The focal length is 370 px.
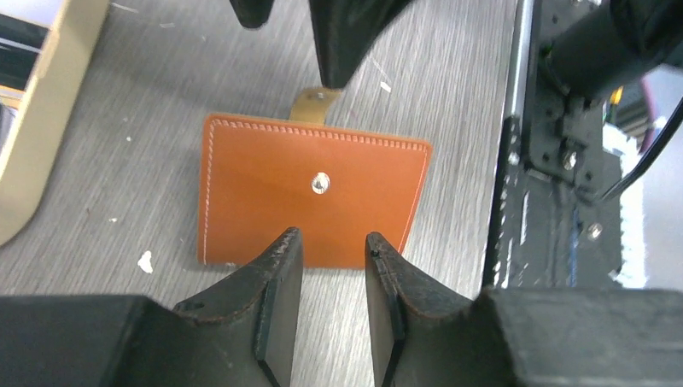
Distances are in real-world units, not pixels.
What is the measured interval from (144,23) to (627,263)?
0.370 metres

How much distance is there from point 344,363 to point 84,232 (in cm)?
14.8

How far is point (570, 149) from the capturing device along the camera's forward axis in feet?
0.918

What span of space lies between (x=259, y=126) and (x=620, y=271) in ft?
0.912

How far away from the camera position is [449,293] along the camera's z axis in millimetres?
83

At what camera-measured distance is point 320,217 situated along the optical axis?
179mm

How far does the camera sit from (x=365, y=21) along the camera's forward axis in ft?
0.450

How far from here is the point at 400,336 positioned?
6.5 centimetres

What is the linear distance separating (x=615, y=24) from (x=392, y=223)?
8.31 inches

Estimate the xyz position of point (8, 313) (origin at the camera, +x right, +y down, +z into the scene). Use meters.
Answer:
(-0.030, 0.011, 0.033)

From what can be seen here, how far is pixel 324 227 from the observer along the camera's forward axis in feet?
0.596

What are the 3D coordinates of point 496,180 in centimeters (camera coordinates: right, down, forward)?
(11.2, -0.9, 26.7)

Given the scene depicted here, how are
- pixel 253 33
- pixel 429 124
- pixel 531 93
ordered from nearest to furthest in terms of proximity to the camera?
pixel 253 33, pixel 429 124, pixel 531 93

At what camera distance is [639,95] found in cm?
33.7

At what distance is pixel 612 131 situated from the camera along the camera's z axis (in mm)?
316

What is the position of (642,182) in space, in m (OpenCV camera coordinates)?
(0.252, -0.009, 0.308)

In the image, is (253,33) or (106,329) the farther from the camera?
(253,33)

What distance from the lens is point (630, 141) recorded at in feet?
1.044

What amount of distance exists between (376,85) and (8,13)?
0.672 feet

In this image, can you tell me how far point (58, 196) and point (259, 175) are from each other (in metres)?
0.105

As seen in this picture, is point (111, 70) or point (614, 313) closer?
point (614, 313)

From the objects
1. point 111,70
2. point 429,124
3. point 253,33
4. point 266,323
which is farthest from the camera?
point 429,124

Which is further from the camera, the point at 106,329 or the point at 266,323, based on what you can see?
the point at 266,323
